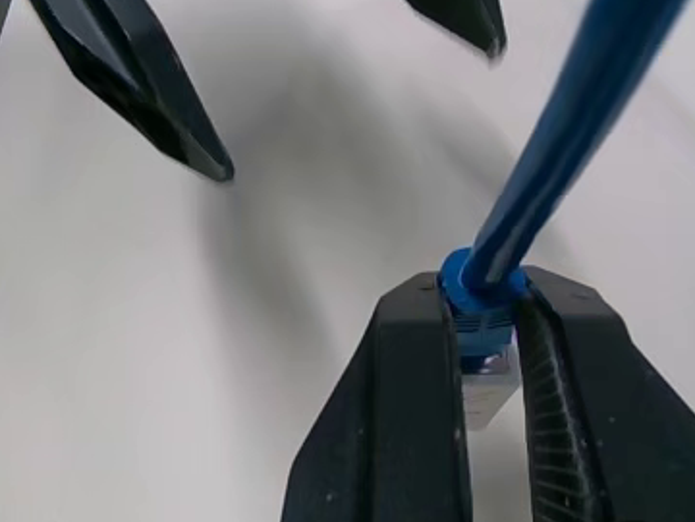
<question>Give me the range from the camera to the spot at (205, 271).
a. 0.23 metres
b. 0.12 metres</question>
<answer>a</answer>
<question>What depth would a depth sensor at the camera report for the spot at (151, 62)?
a. 0.26 metres
b. 0.14 metres
c. 0.08 metres</question>
<answer>b</answer>
<question>At what distance from the camera does the spot at (120, 0) appear?
a. 0.07 metres
b. 0.15 metres
c. 0.58 metres
d. 0.29 metres</question>
<answer>b</answer>
<question>Q: distance between the spot at (454, 308) and the spot at (120, 0)?
a. 0.04 metres
b. 0.06 metres
c. 0.10 metres</question>
<answer>c</answer>
<question>Please report the distance between the lens and the spot at (184, 225).
a. 0.25 metres
b. 0.11 metres
c. 0.16 metres</question>
<answer>a</answer>
<question>How far does the camera sit from the spot at (566, 149)?
a. 0.18 metres
b. 0.32 metres
c. 0.11 metres
d. 0.06 metres</question>
<answer>d</answer>
<question>Who is nearer to the camera, the spot at (454, 308) or the spot at (296, 325)?
a. the spot at (296, 325)
b. the spot at (454, 308)</question>
<answer>b</answer>
<question>What distance is there between the spot at (296, 325) and the spot at (184, 225)?
a. 0.06 metres
b. 0.09 metres</question>
<answer>a</answer>
